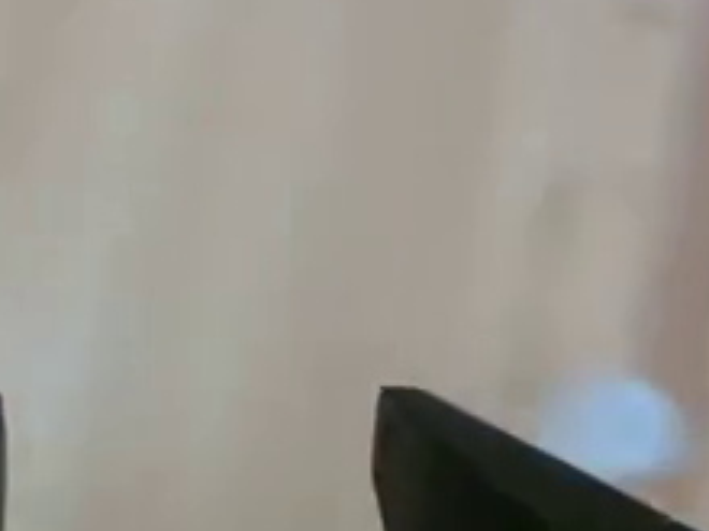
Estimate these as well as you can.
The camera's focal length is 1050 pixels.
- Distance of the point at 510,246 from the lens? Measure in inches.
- Approx. 17.5 in
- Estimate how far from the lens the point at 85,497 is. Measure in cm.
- Approx. 24.3 cm
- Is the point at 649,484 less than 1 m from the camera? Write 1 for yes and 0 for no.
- 1
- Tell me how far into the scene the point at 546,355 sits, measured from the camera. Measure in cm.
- Approx. 43.9 cm
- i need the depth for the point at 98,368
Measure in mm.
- Approx. 250 mm
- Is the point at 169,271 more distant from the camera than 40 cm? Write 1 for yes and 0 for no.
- 0
